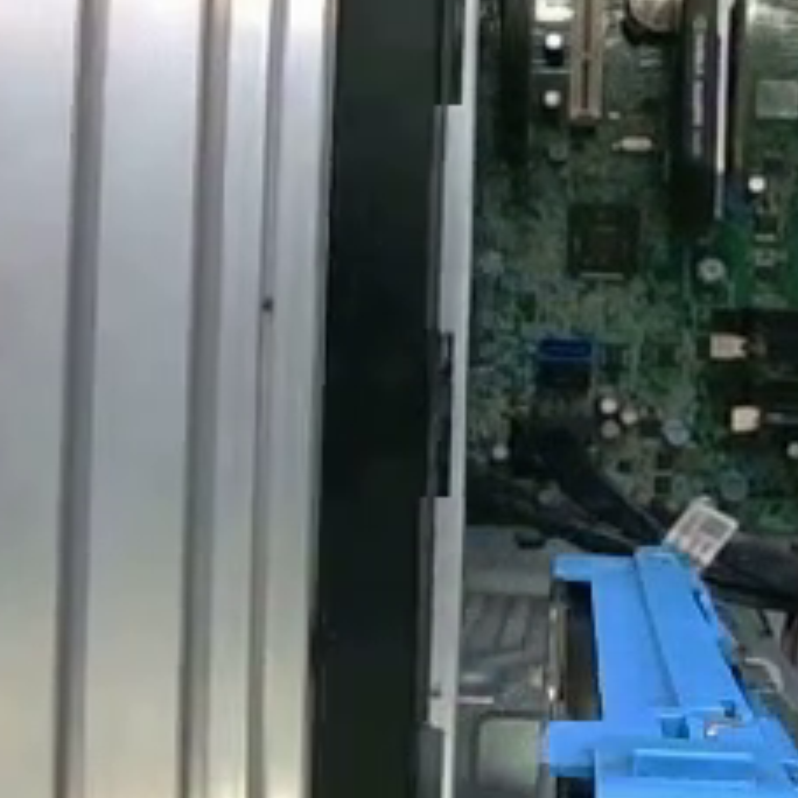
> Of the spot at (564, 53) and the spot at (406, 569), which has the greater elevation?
spot at (406, 569)
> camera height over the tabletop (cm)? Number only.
43.6
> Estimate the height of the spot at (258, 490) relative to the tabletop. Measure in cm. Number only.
0.0
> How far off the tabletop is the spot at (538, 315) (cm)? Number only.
1.8
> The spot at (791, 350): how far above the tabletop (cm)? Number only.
2.6
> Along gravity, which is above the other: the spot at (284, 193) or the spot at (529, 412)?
spot at (529, 412)
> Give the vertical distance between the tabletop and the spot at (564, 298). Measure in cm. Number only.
1.7
